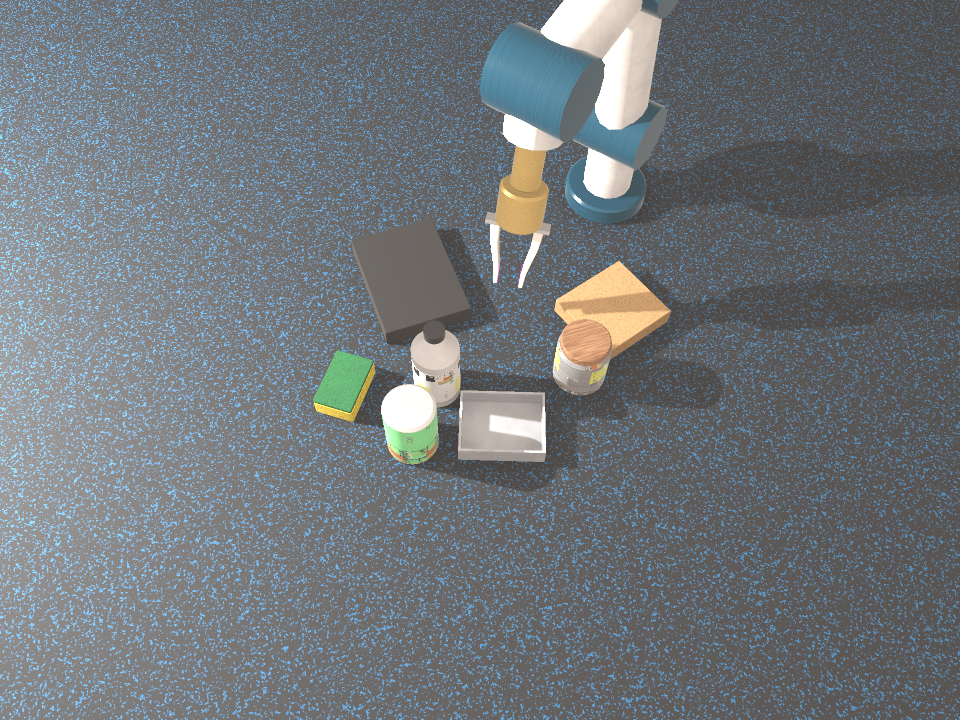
Question: Depth of the tray at pixel [502, 426] from the viewer (m)?
Answer: 1.21

Question: What's the depth of the box at pixel [410, 279] in this frame (m)?
Answer: 1.31

Question: Measure the straight-line distance from the sponge at pixel [344, 386] to the point at [437, 249]. In m, please.
Answer: 0.29

Question: Is the point at [317, 219] less than 3 m from the camera? Reply YES or NO.
Answer: YES.

